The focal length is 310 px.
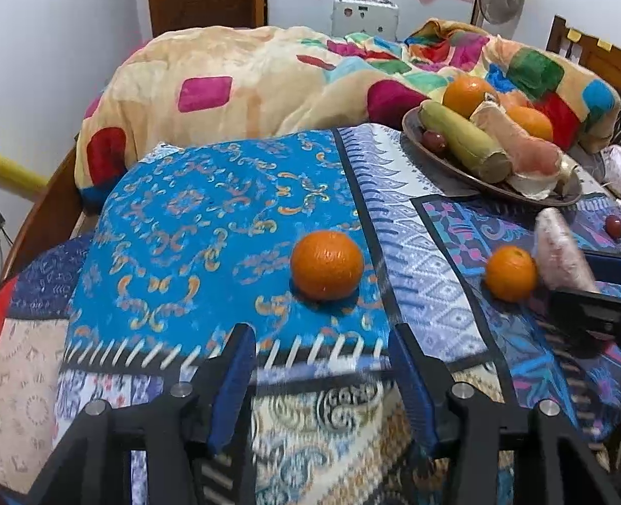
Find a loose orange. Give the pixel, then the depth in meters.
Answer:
(327, 264), 0.141 meters

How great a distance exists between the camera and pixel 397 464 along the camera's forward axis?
0.098 metres

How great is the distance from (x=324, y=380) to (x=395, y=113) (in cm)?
39.9

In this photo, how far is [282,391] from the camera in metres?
0.123

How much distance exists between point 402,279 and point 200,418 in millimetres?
126

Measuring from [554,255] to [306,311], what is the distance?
130 millimetres

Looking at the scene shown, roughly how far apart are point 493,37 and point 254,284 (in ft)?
3.101

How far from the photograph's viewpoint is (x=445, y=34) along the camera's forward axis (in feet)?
2.658

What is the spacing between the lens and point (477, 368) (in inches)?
4.91

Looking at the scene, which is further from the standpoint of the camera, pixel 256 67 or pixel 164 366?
pixel 256 67

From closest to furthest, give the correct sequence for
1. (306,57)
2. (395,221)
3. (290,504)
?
(290,504) → (395,221) → (306,57)

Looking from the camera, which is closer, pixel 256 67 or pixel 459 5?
pixel 256 67

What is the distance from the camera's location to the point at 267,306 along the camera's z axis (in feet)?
0.486

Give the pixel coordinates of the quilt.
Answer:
(247, 75)

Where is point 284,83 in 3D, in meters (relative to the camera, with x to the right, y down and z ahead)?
(-0.044, -0.276, 0.450)

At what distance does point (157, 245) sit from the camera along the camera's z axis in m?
0.185

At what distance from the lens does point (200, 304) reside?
0.154 meters

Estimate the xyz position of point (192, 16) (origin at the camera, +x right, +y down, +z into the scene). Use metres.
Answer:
(-0.966, -1.879, 1.795)

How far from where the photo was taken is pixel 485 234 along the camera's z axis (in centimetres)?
18.9
